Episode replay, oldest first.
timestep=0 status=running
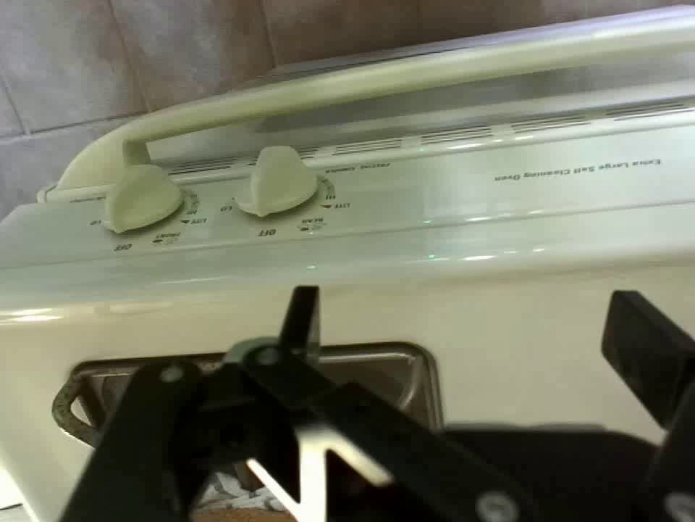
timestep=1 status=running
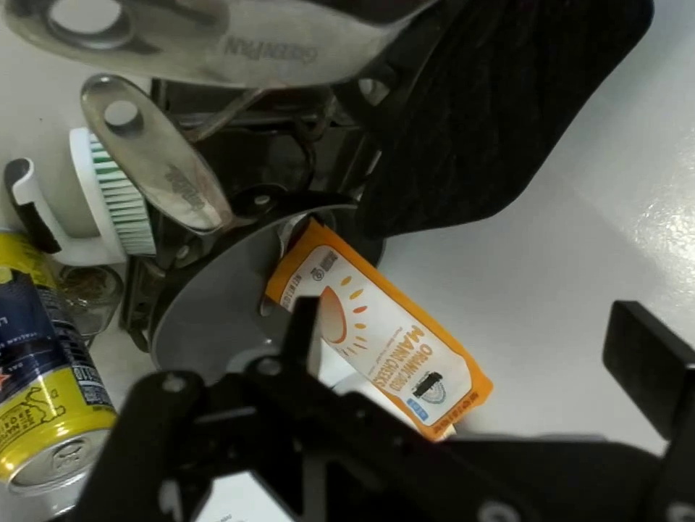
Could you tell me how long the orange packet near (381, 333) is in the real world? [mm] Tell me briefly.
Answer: Around 189 millimeters long.
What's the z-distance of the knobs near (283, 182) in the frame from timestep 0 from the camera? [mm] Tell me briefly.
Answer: About 316 millimeters.
